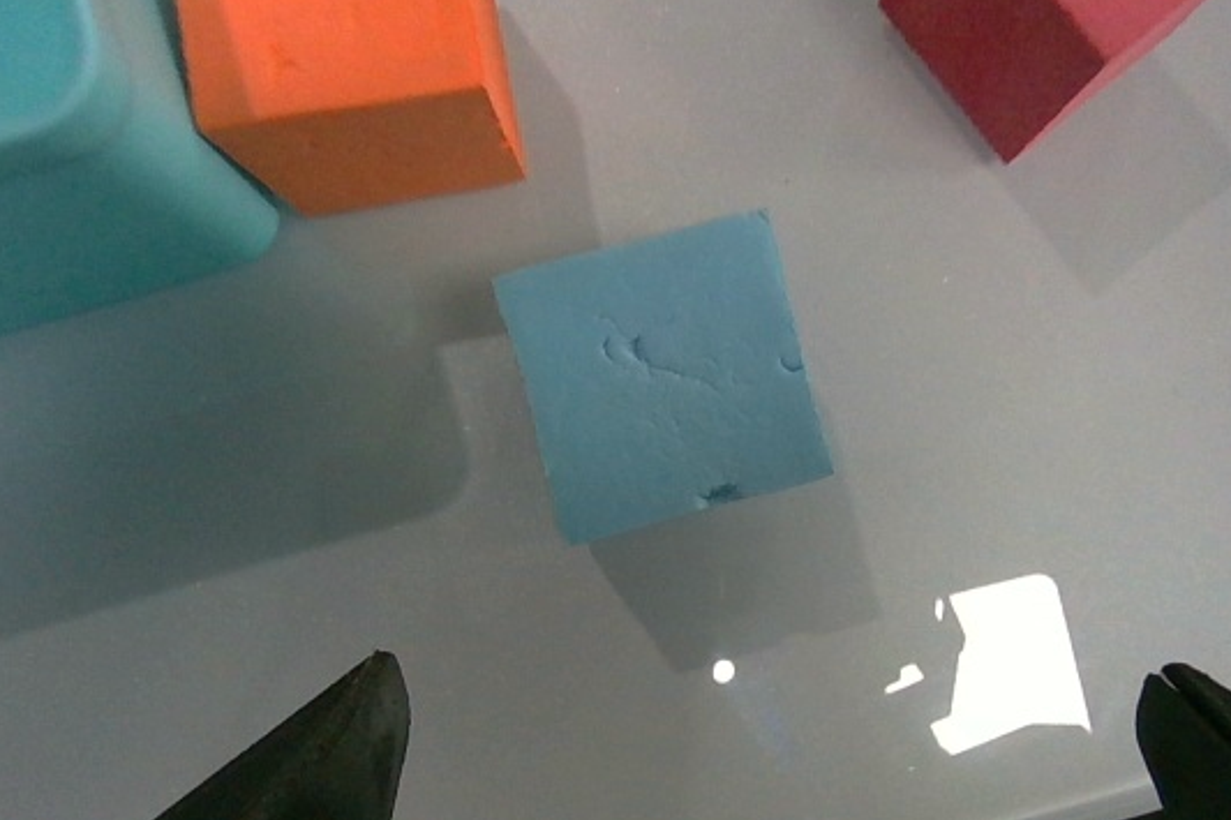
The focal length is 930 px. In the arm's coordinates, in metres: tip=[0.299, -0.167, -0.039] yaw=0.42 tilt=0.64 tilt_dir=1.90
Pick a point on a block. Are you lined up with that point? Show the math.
Block: at (654, 345)
Going straight down, the gripper lands at: (665, 639)
Offset right in the picture: about -0.009 m
Offset up in the picture: about 0.062 m
Picture right, in the arm's axes = (cos(yaw), sin(yaw)) = (cos(0.42), sin(0.42)) = (0.913, 0.408)
Picture up, in the arm's axes = (-sin(yaw), cos(yaw)) = (-0.408, 0.913)
Move = offset right * picture right + offset up * picture up = -0.009 * (0.913, 0.408) + 0.062 * (-0.408, 0.913) = (-0.034, 0.053) m
Goal = tip + move = (0.299, -0.167) + (-0.034, 0.053) = (0.265, -0.114) m
Length of the move = sqrt((-0.034)^2 + 0.053^2) = 0.063 m
Lined up (within 0.02 m)? 0.063 >= 0.02, so no
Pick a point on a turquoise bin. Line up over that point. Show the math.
Turquoise bin: at (91, 197)
Going straight down, the gripper lands at: (665, 639)
Offset right in the picture: about -0.117 m
Offset up in the picture: about 0.084 m
Picture right, in the arm's axes = (cos(yaw), sin(yaw)) = (cos(0.42), sin(0.42)) = (0.913, 0.408)
Picture up, in the arm's axes = (-sin(yaw), cos(yaw)) = (-0.408, 0.913)
Move = offset right * picture right + offset up * picture up = -0.117 * (0.913, 0.408) + 0.084 * (-0.408, 0.913) = (-0.141, 0.029) m
Goal = tip + move = (0.299, -0.167) + (-0.141, 0.029) = (0.158, -0.138) m
Length of the move = sqrt((-0.141)^2 + 0.029^2) = 0.144 m
Already lined up (within 0.02 m)? 0.144 >= 0.02, so no
